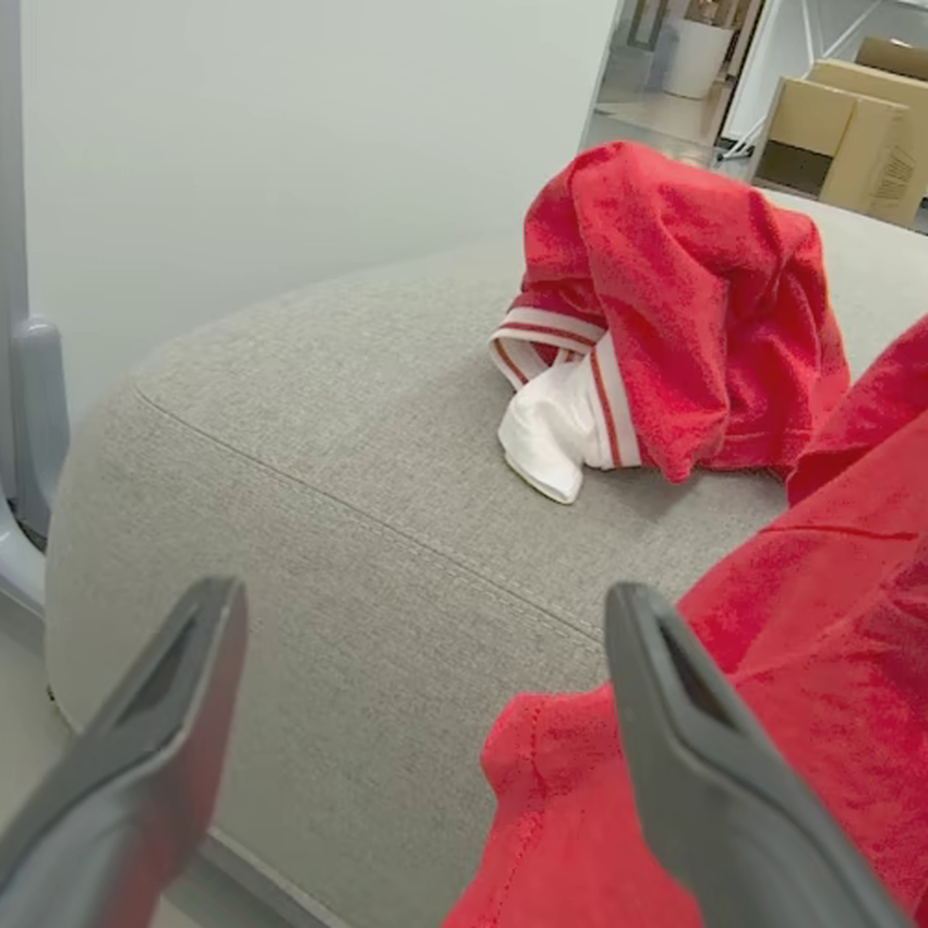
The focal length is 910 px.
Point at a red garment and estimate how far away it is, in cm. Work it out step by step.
Location: (670, 286)
Opposite edges: (643, 463), (721, 176)
Size in the image = √((721 − 643)² + (463 − 176)²) = 297 px
True size ≈ 11.7 cm
Depth = focal length × true size ÷ size in the image = 910 × 11.7 ÷ 297 = 35.8 cm
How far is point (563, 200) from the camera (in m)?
0.390
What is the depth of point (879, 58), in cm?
269.4
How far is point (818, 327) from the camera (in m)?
0.396
